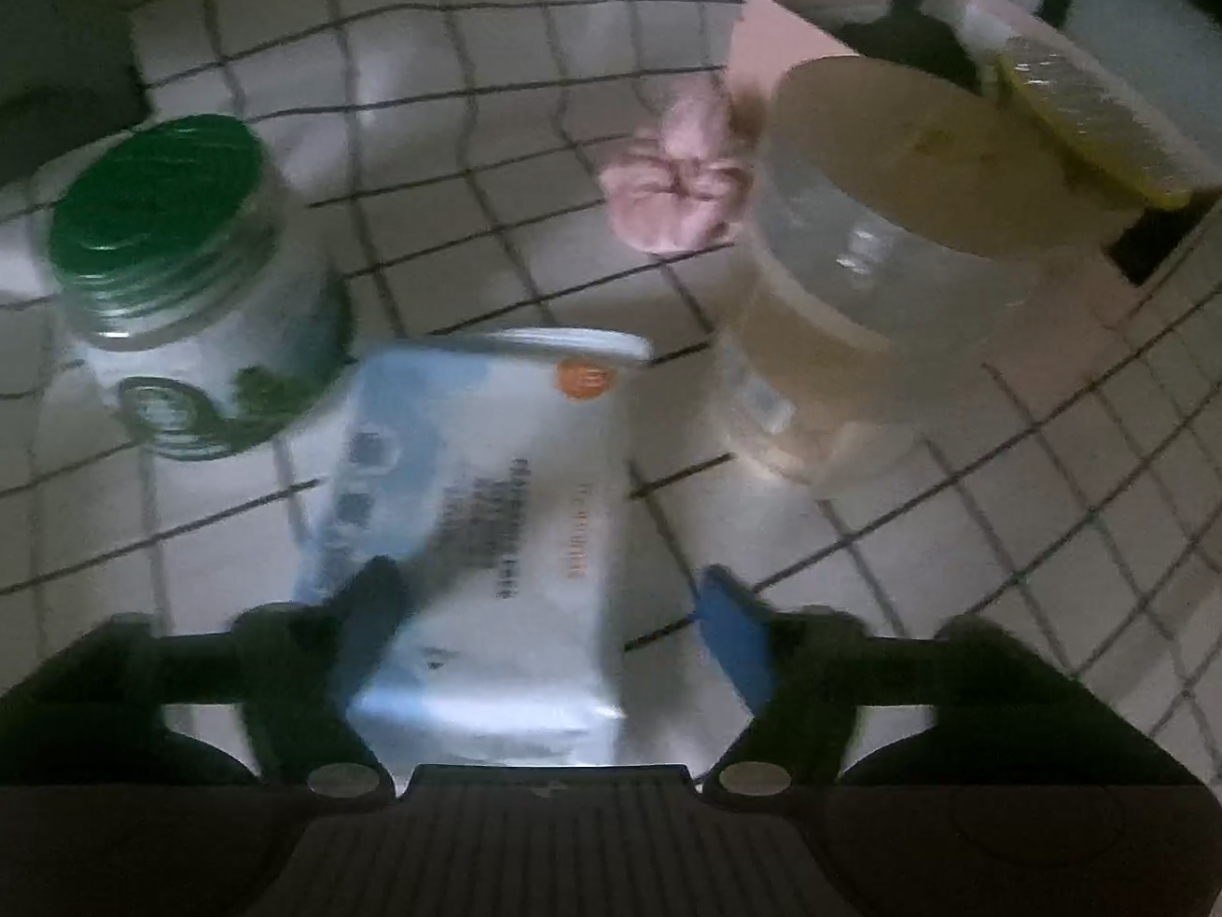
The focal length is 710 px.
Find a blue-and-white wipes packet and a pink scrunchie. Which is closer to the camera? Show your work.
Blue-and-white wipes packet: pixel (486, 451), depth: about 18.5 cm
Pink scrunchie: pixel (677, 187), depth: about 23.4 cm
Comparison: 18.5 < 23.4
Closer to the camera: blue-and-white wipes packet
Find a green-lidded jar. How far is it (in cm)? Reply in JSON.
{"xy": [206, 304], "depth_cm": 15.2}
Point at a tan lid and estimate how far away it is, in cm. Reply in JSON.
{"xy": [947, 165], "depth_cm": 12.4}
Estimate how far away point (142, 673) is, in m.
0.08
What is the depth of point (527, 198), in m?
0.26
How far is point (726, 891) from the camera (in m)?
0.04
